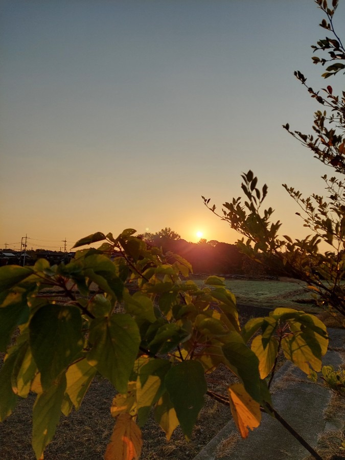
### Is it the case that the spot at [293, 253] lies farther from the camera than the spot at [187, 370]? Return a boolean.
true

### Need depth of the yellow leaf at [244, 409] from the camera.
80.2cm or so.

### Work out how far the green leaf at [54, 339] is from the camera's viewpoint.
76.1cm, roughly.

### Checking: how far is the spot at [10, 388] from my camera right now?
It's about 78.0cm away.

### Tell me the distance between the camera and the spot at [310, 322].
It's about 80.6cm away.

